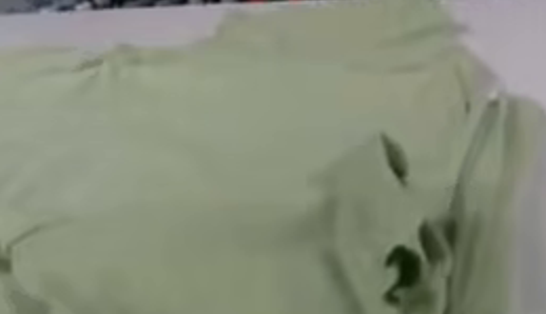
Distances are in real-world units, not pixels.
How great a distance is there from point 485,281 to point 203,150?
0.613 ft

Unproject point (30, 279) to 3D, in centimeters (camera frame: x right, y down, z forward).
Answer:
(-9.7, 5.0, 30.0)

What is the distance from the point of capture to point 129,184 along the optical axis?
1.218 feet

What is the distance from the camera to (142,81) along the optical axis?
0.491m

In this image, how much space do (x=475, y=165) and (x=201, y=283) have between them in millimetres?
136

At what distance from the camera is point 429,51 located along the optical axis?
0.460 meters

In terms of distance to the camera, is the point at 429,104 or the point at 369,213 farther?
the point at 429,104

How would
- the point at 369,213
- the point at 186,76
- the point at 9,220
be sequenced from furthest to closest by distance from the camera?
1. the point at 186,76
2. the point at 9,220
3. the point at 369,213

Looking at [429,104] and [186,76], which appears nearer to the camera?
[429,104]

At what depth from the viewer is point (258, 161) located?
1.211 feet

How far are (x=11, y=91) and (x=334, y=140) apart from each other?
0.256 m

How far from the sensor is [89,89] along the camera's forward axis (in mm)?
498

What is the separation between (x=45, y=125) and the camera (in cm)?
45.6

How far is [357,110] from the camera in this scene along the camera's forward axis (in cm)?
40.2

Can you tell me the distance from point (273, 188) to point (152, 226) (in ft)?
0.190

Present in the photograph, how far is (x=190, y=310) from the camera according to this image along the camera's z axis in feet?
0.915

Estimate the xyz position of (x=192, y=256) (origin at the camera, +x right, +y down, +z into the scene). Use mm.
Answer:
(-33, 42, 302)

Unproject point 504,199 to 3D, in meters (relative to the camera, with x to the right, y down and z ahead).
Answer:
(0.102, 0.018, 0.295)

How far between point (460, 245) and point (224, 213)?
112mm

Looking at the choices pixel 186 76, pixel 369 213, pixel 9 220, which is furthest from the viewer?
pixel 186 76

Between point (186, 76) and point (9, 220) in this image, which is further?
point (186, 76)

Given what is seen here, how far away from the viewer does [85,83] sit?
1.666 ft

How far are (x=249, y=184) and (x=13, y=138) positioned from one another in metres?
0.174
